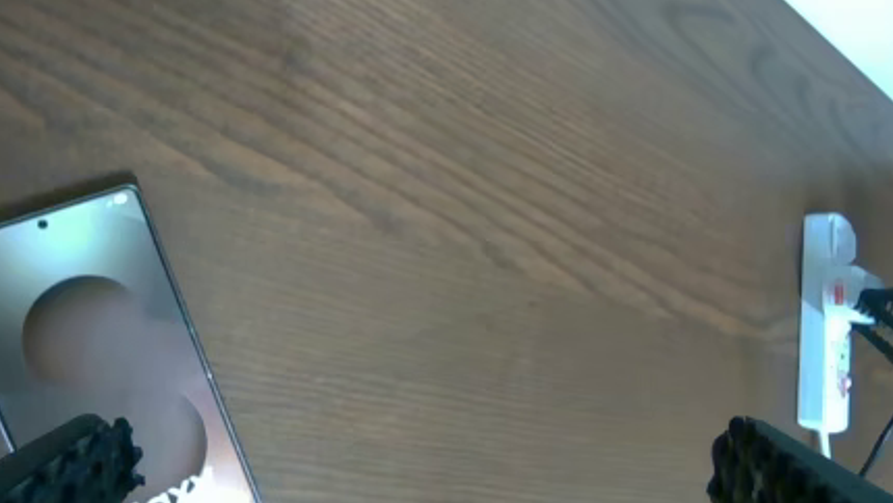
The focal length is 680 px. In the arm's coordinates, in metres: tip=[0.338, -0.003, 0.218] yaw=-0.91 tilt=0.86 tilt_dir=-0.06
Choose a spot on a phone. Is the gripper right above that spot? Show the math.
Phone: pixel (57, 281)
Where the gripper would land: (83, 362)
Offset right in the picture ≈ -0.012 m
Offset up in the picture ≈ 0.031 m
Picture right, in the arm's axes = (cos(yaw), sin(yaw)) = (cos(-0.91), sin(-0.91)) = (0.614, -0.790)
Picture up, in the arm's axes = (-sin(yaw), cos(yaw)) = (0.790, 0.614)
Move = offset right × picture right + offset up × picture up = -0.012 × (0.614, -0.790) + 0.031 × (0.790, 0.614) = (0.017, 0.029) m
Goal = tip + move = (0.338, -0.003) + (0.017, 0.029) = (0.355, 0.026) m
Distance to move = √(0.017² + 0.029²) = 0.034 m
Lined up (within 0.02 m)? 0.034 ≥ 0.02, so no
